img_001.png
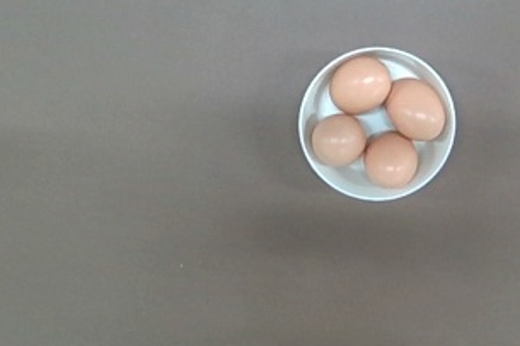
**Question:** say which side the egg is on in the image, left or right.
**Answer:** right

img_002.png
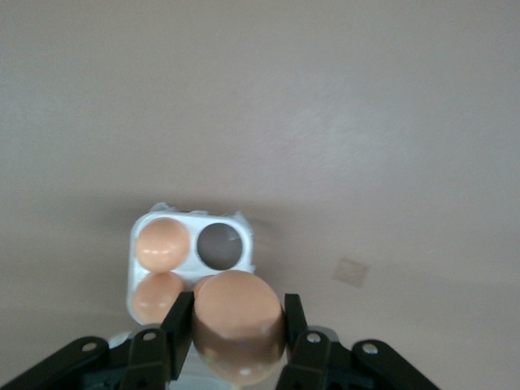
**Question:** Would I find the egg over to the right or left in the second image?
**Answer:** left

